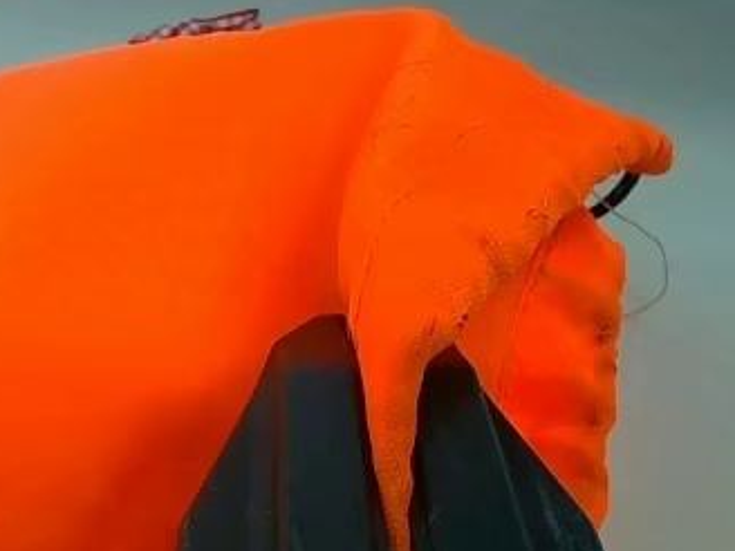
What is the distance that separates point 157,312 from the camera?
4.29 inches

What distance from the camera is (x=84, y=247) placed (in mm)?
116

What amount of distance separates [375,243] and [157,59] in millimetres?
64

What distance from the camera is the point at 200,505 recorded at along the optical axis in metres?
0.07

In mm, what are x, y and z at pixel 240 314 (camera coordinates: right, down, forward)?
(-16, 5, 107)

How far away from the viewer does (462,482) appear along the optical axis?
0.223ft

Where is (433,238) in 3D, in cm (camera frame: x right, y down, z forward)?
(0.6, -0.3, 8.3)

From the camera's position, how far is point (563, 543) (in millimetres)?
66

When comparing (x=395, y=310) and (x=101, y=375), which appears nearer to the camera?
(x=395, y=310)

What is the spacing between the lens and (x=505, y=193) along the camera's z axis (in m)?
0.09

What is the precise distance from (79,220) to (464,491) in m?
0.07

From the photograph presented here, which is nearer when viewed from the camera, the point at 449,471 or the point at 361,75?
the point at 449,471

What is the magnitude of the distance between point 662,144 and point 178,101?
0.228 feet

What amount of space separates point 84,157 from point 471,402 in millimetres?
76

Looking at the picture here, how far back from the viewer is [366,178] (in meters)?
0.10

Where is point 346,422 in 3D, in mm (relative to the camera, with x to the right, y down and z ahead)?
(-2, 12, 71)

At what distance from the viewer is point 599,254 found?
0.12 m

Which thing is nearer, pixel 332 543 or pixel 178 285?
pixel 332 543

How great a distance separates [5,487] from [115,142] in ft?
0.17

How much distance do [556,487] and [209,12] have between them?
0.710ft

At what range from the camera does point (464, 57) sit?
0.371 feet
